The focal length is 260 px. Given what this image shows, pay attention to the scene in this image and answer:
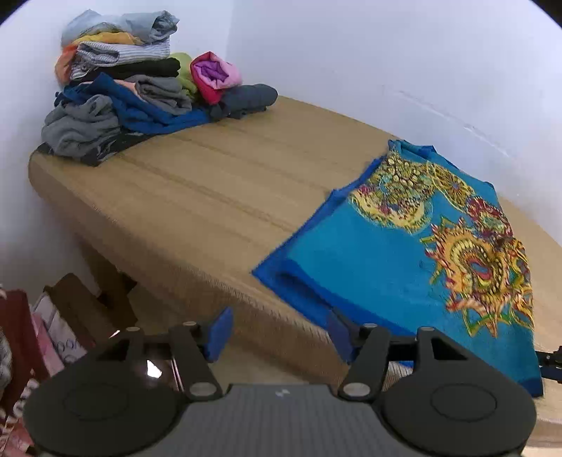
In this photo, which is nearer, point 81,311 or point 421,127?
point 81,311

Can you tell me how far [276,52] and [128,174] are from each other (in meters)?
0.686

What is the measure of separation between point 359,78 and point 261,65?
34.3cm

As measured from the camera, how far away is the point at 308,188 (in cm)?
43.0

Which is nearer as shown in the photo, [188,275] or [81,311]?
[188,275]

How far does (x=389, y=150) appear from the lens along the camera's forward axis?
25.33 inches

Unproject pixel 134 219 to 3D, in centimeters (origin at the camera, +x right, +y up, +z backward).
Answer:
(-18.3, 3.5, -30.9)

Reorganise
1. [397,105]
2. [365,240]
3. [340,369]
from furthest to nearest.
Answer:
[397,105]
[365,240]
[340,369]

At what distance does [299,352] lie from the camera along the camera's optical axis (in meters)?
0.240

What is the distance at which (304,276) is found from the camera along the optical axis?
0.849 feet

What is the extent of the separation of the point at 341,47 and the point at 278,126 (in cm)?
37.4

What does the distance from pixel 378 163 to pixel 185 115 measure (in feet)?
1.467

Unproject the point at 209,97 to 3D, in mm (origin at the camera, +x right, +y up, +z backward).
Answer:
(-152, 348, -535)

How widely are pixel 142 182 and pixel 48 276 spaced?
0.444m

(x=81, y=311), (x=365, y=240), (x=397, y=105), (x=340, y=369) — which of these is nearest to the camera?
(x=340, y=369)

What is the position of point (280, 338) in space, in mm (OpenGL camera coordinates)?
(6, -90, -245)

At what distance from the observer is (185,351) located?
77 mm

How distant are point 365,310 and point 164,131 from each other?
51.2 cm

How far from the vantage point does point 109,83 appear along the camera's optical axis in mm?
332

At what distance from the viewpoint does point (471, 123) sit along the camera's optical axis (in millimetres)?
594

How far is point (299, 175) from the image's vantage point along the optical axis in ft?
1.502

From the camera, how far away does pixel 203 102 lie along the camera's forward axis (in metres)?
0.550

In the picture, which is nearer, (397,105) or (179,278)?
(179,278)
